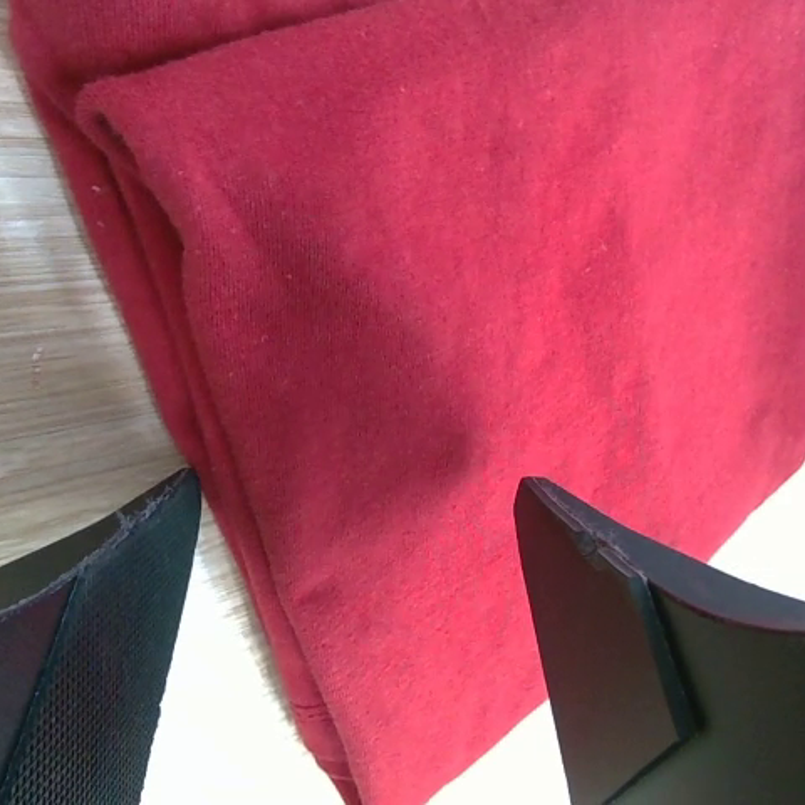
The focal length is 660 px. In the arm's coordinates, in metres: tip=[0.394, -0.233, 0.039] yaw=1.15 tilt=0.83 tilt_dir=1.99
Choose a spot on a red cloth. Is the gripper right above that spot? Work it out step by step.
Red cloth: pixel (433, 252)
Going straight down, the gripper lands at: (362, 486)
Gap right in the image ~ 0.011 m
Gap up in the image ~ 0.052 m
Image right, in the arm's axes = (cos(yaw), sin(yaw)) = (cos(1.15), sin(1.15)) = (0.408, 0.913)
Image up, in the arm's axes = (-sin(yaw), cos(yaw)) = (-0.913, 0.408)
Move = gap right * image right + gap up * image up = 0.011 * (0.408, 0.913) + 0.052 * (-0.913, 0.408) = (-0.043, 0.031) m
Goal = tip + move = (0.394, -0.233) + (-0.043, 0.031) = (0.351, -0.202) m
Distance to move = sqrt((-0.043)**2 + 0.031**2) = 0.053 m
Lined up (within 0.02 m)? 0.053 >= 0.02, so no
